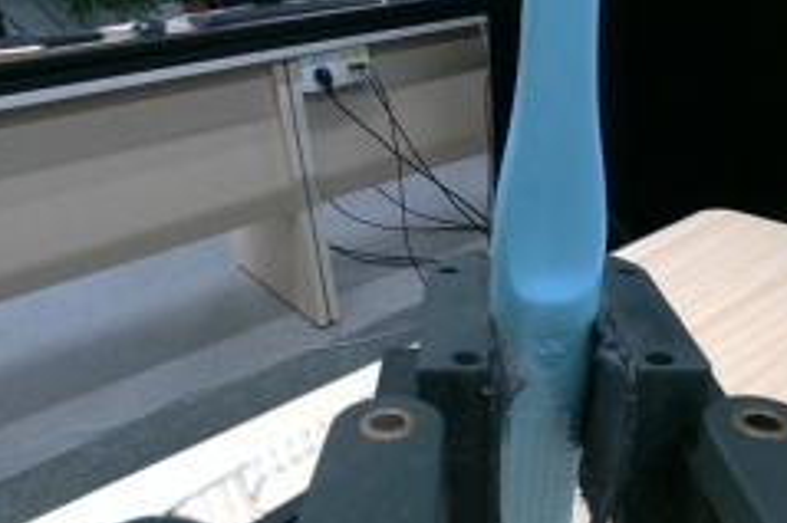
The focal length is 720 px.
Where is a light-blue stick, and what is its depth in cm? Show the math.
Location: (548, 208)
Edges: (492, 259), (604, 260)
Apparent size = sqrt((604 - 492)^2 + (260 - 259)^2) = 112 px
True size: about 1.3 cm
Depth = focal length * true size / apparent size = 720 * 1.3 / 112 = 8.4 cm
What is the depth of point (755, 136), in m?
1.206
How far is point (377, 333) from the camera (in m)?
1.844
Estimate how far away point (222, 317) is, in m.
2.008
